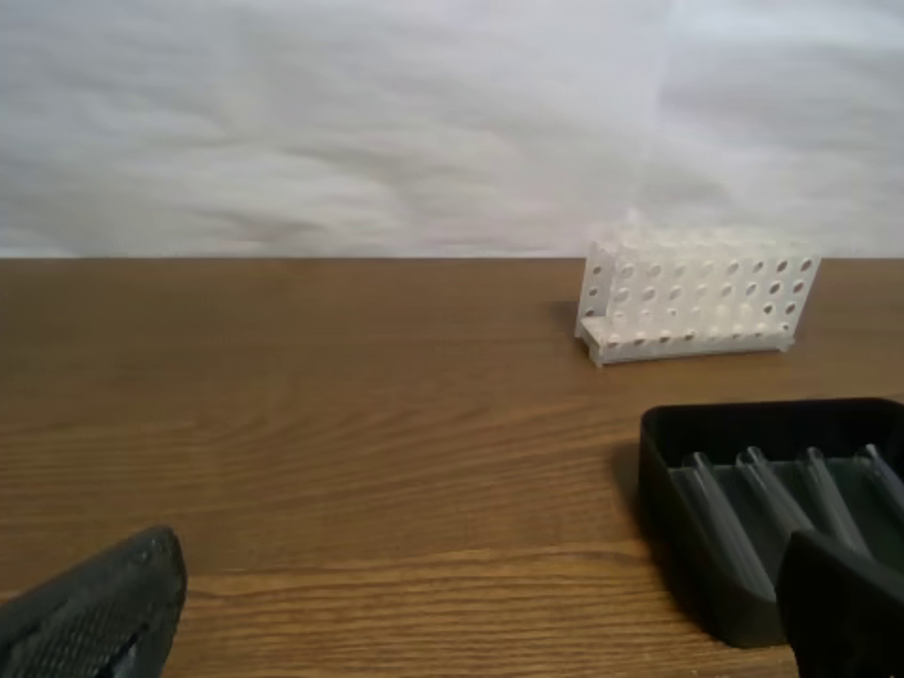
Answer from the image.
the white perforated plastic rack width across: 9.7 cm
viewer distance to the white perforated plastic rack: 47.5 cm
